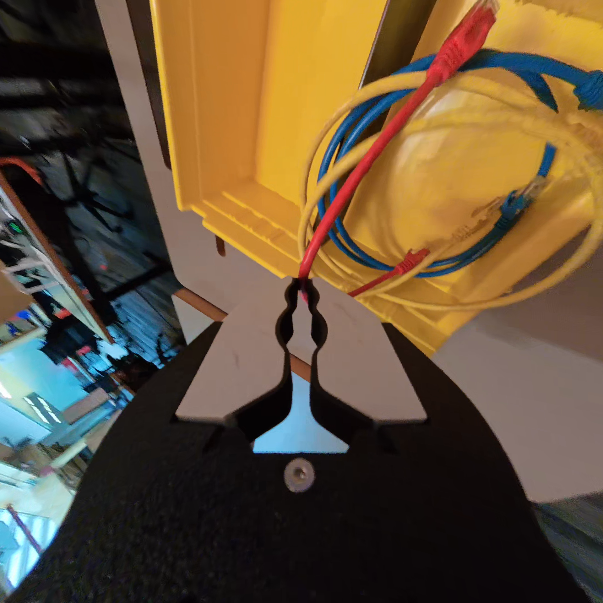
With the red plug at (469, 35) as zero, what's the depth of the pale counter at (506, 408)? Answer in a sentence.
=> The camera's distance to the pale counter at (506, 408) is greater than its distance to the red plug at (469, 35) by 193mm.
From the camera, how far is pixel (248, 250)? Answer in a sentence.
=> Pixel (248, 250) appears at a camera distance of 244mm.
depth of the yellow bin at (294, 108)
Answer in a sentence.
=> The yellow bin at (294, 108) is at a depth of 245mm.
